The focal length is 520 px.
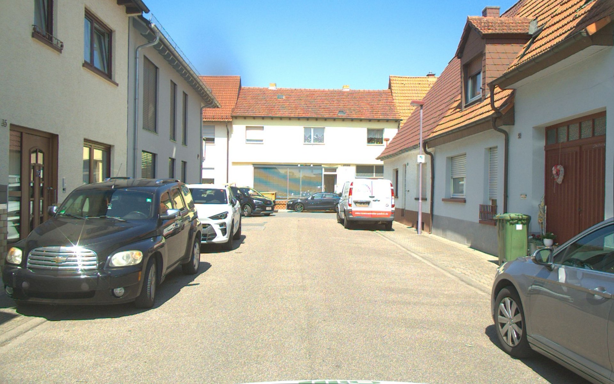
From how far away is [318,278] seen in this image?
8.68 meters

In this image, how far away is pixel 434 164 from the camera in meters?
18.5

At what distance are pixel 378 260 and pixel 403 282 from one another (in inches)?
99.4

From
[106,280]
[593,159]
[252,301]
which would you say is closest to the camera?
[106,280]

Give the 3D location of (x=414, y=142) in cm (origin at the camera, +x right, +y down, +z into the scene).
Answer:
(416, -181, 2098)

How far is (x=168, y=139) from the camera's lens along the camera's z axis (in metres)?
19.5

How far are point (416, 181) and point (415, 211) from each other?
3.90 ft

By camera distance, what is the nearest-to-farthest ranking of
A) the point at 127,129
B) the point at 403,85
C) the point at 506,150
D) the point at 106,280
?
the point at 106,280 → the point at 506,150 → the point at 127,129 → the point at 403,85

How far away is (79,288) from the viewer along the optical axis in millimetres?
5812

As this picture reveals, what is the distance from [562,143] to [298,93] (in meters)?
33.0

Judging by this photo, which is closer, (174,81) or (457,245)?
(457,245)

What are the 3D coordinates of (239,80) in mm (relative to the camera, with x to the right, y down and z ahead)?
(-5935, -8413, 41972)

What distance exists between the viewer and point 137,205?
9.19m

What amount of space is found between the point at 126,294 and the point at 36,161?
4935mm

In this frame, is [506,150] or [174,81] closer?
[506,150]

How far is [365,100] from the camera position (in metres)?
41.1

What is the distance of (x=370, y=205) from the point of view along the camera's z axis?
19411mm

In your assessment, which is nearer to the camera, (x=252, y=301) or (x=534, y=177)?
(x=252, y=301)

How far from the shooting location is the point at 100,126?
12.5 m

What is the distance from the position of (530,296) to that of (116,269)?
14.7 feet

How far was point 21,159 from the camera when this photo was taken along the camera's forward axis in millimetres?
9253

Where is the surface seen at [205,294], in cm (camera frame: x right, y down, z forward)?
(-157, 148, 760)

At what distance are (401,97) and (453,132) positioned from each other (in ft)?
87.5
